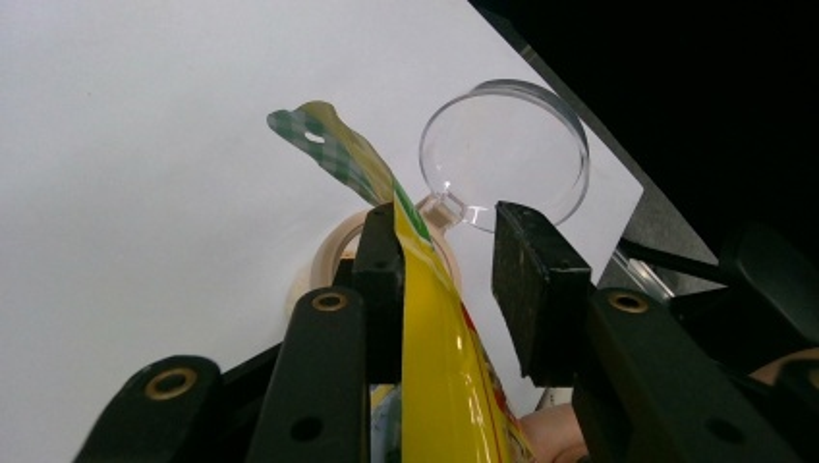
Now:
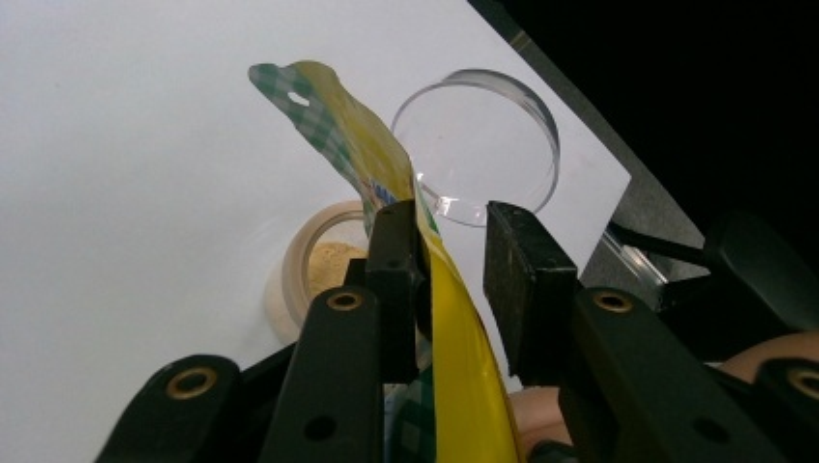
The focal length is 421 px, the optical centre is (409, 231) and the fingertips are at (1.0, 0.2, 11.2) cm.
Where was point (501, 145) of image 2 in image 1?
[529, 153]
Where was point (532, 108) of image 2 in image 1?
[561, 115]
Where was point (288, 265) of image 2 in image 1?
[317, 270]
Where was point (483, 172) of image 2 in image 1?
[512, 181]
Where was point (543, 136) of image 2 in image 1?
[573, 142]
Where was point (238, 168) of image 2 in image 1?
[262, 176]
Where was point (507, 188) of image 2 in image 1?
[534, 195]
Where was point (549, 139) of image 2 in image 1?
[578, 145]
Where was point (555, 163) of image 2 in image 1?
[584, 170]
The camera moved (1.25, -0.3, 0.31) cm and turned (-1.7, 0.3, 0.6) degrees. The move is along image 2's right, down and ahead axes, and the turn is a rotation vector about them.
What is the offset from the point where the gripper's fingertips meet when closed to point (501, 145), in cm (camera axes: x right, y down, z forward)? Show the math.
In image 1: (529, 153)
Lens distortion: small
Corrected for the turn = (529, 153) rotated by (1.7, -0.3, -0.6) degrees = (526, 139)
Disparity in x = 526 - 501 = 25 px
Pixels from centre = 526 - 409 = 117 px
Depth = (focal length * move right - pixels from centre * move ahead) / disparity = (421 * 1.25 - 117 * 0.31) / 25 = (526.25 - 36.27) / 25 = 489.98 / 25 = 19.6 cm
Right of the camera = (x - centre x) * depth / focal length = (501 - 409) * 19.6 / 421 = 4.3 cm
Down from the camera = (y - centre y) * depth / focal length = (145 - 231) * 19.6 / 421 = -4.0 cm
From the fingertips = (right, down, depth) - fingertips = (4.3, -4.0, 19.6) - (1.0, 0.2, 11.2) = (3.3, -4.2, 8.4) cm
Between the fingers? no
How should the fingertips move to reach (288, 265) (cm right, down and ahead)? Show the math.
In image 1: (317, 270)
Lens distortion: small
Corrected for the turn = (317, 270) rotated by (1.7, -0.3, -0.6) degrees = (315, 258)
Disparity in x = 315 - 288 = 27 px
Pixels from centre = 315 - 409 = -94 px
Depth = (focal length * move right - pixels from centre * move ahead) / disparity = (421 * 1.25 - (-94) * 0.31) / 27 = (526.25 - (-29.14)) / 27 = 555.39 / 27 = 20.6 cm
Right of the camera = (x - centre x) * depth / focal length = (288 - 409) * 20.6 / 421 = -5.9 cm
Down from the camera = (y - centre y) * depth / focal length = (265 - 231) * 20.6 / 421 = 1.7 cm
From the fingertips = (right, down, depth) - fingertips = (-5.9, 1.7, 20.6) - (1.0, 0.2, 11.2) = (-6.9, 1.5, 9.4) cm
Between the fingers? no
